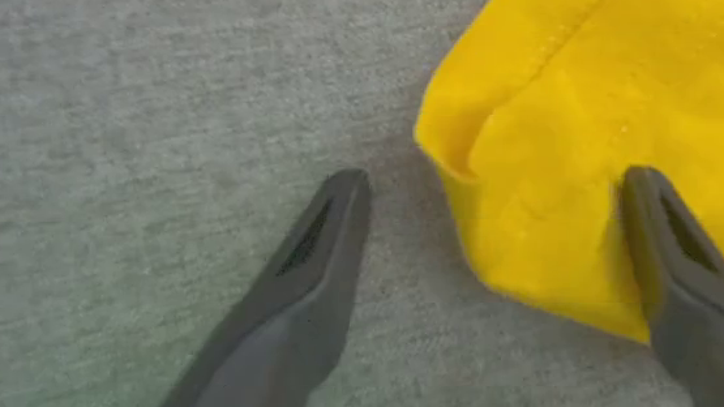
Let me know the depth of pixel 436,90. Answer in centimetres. Its depth is about 10 centimetres.
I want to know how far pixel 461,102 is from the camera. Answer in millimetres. 97 millimetres or so.
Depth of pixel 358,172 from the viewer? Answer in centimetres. The camera is 10 centimetres from pixel 358,172.
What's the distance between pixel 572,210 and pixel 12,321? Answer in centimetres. Best guess: 8 centimetres.
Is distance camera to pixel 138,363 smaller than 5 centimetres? nope
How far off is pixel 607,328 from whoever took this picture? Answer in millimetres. 96 millimetres, roughly.
